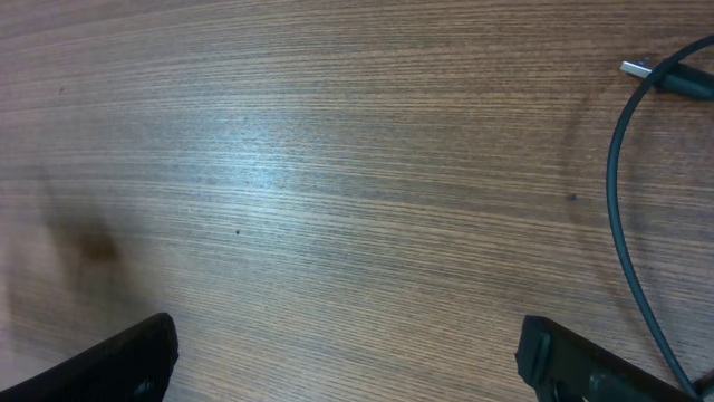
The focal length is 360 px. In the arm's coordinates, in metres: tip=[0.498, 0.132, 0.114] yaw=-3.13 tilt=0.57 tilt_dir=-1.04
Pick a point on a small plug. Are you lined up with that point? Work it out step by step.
Small plug: pixel (685, 82)
Where the gripper would land: (418, 271)
Offset right in the picture ≈ 0.124 m
Offset up in the picture ≈ 0.095 m
Picture right, in the arm's axes = (cos(yaw), sin(yaw)) = (cos(-3.13), sin(-3.13)) = (-1.000, -0.012)
Picture up, in the arm's axes = (-sin(yaw), cos(yaw)) = (0.012, -1.000)
Move = offset right · picture right + offset up · picture up = 0.124 · (-1.000, -0.012) + 0.095 · (0.012, -1.000) = (-0.123, -0.096) m
Goal = tip + move = (0.498, 0.132) + (-0.123, -0.096) = (0.375, 0.036) m
Length of the move = √((-0.123)² + (-0.096)²) = 0.156 m
Lined up (within 0.02 m)? 0.156 ≥ 0.02, so no
